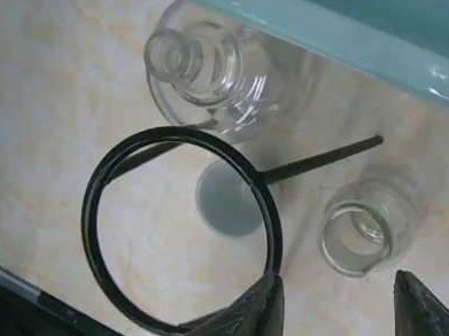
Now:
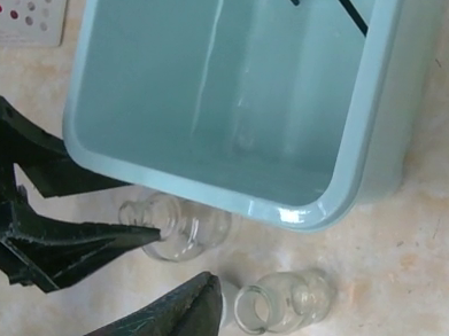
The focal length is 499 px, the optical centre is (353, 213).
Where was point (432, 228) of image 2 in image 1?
out of view
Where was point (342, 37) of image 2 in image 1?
out of view
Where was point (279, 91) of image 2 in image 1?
out of view
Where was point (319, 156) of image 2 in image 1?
out of view
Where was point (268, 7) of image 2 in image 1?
out of view
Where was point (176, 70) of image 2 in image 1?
out of view
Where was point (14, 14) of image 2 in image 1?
out of view
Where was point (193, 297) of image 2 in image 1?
on the gripper
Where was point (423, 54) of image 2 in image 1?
out of view
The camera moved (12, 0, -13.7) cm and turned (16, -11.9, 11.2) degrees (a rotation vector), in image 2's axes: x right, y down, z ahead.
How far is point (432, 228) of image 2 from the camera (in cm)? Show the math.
Match in image 1: out of view, so can't triangulate
Depth ≈ 37.2 cm
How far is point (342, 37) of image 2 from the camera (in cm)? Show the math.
Match in image 1: out of view, so can't triangulate
Depth ≈ 40.3 cm
